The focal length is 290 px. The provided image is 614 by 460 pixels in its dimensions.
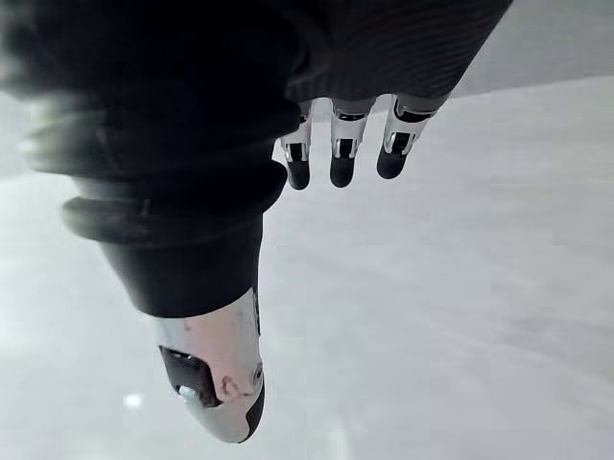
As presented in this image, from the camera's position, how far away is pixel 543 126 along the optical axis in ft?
1.721

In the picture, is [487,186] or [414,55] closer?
[414,55]

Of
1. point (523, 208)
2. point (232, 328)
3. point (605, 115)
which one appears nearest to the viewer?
point (232, 328)

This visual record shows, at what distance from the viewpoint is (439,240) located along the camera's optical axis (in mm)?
350

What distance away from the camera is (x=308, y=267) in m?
0.351

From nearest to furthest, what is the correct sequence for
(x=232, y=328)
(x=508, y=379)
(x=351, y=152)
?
(x=232, y=328) → (x=351, y=152) → (x=508, y=379)

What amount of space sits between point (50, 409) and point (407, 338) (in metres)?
0.343

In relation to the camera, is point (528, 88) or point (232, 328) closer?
point (232, 328)

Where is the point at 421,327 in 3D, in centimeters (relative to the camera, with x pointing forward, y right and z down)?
(26.9, 11.4, 8.0)

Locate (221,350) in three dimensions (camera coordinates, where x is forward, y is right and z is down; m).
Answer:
(0.068, -0.018, 0.026)

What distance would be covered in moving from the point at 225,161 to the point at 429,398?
0.247m

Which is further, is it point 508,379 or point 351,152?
point 508,379

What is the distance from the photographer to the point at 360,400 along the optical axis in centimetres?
23.0

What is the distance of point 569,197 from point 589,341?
224mm

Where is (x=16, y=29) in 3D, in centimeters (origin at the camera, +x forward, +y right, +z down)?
(3.9, -4.0, -3.0)

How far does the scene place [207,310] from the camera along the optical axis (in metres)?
0.063

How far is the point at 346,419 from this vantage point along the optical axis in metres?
0.222

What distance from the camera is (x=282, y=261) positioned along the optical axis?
368mm

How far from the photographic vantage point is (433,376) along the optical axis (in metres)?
0.234

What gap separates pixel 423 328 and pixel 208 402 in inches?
9.59

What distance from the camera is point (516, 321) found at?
258 millimetres

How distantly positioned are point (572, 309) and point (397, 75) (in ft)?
0.992
